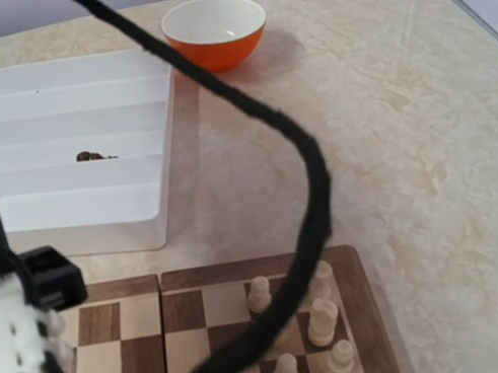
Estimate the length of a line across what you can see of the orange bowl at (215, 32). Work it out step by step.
True size ≈ 10.7 cm
Edges: (165, 35), (261, 35)
Apparent size = 261 - 165 = 96 px
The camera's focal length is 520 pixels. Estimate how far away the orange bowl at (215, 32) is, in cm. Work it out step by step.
Depth = focal length * true size / apparent size = 520 * 10.7 / 96 = 58.0 cm
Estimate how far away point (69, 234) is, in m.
0.400
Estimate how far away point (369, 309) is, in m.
0.337
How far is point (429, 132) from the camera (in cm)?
48.2
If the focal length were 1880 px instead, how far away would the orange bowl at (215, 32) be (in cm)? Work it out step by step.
Depth = focal length * true size / apparent size = 1880 * 10.7 / 96 = 209.5 cm
